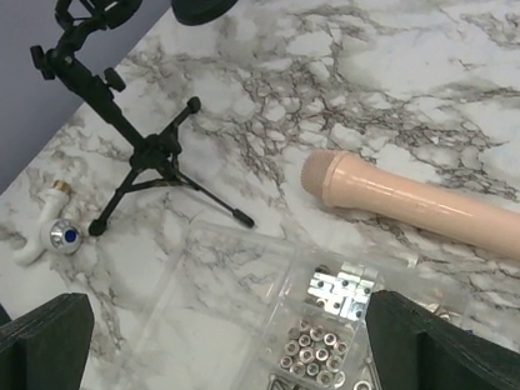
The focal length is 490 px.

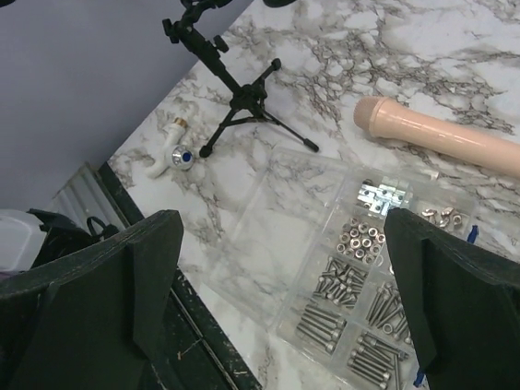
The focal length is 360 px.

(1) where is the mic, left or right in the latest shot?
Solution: Right.
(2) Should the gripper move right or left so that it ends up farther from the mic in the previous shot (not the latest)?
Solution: Left.
